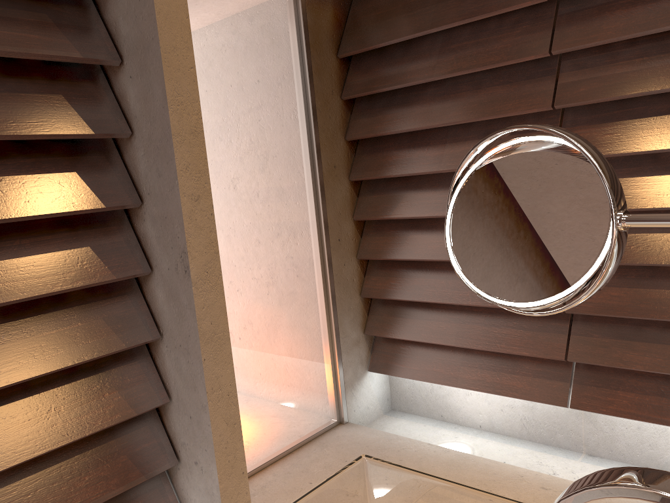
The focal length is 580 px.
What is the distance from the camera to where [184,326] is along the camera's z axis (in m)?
1.57

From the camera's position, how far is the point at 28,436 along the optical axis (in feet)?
4.59

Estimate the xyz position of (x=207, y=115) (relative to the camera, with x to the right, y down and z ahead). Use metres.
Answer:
(-0.48, -0.51, 2.19)

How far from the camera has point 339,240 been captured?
272 cm

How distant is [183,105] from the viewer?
1.49m

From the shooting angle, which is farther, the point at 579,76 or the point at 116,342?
the point at 579,76

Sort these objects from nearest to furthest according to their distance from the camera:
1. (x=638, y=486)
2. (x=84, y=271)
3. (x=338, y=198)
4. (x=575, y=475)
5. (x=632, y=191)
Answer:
(x=638, y=486)
(x=84, y=271)
(x=632, y=191)
(x=575, y=475)
(x=338, y=198)

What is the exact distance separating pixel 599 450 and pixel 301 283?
1415 mm

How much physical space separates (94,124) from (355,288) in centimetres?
158

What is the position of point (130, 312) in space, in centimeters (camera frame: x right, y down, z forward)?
(-57, 17, 162)

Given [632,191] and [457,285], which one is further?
[457,285]

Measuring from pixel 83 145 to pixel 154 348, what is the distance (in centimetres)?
60

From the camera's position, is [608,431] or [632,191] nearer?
[632,191]

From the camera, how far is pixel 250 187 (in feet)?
7.72

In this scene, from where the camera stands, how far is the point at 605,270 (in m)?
0.50

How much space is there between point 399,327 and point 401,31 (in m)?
1.32

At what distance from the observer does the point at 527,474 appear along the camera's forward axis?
85.2 inches

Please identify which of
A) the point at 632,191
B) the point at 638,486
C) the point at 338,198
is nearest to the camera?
the point at 638,486

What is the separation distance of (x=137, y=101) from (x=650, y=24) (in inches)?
63.0

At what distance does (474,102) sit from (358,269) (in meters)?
0.96

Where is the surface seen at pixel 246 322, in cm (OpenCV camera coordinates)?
(-36, 29, 234)

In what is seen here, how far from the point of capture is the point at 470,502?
643mm

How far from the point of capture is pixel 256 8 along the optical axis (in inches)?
93.2
